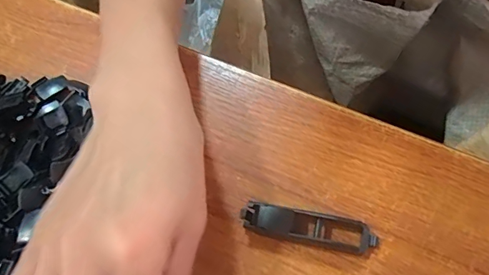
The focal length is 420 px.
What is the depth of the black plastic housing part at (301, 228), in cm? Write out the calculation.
Edge pixels: (240, 213), (378, 242)
Physical size ≈ 8.2 cm
Size in pixels = √((378 - 240)² + (242 - 213)²) = 141 px
Distance = focal length × physical size / size in pixels = 420 × 8.2 / 141 = 24.4 cm
